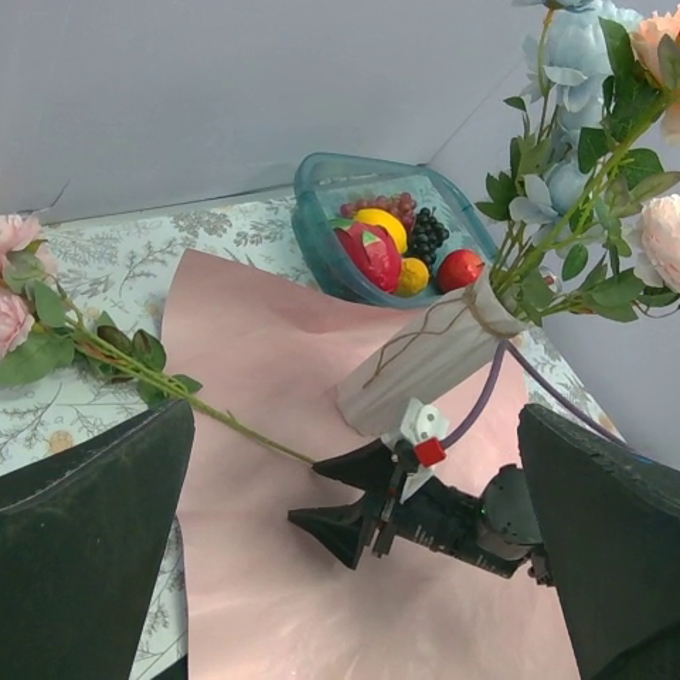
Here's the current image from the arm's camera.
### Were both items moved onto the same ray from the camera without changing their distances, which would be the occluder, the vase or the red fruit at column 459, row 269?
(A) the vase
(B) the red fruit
A

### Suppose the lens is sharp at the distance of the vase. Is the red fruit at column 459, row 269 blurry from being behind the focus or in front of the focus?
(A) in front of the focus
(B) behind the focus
B

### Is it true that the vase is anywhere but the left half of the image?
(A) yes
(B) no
A

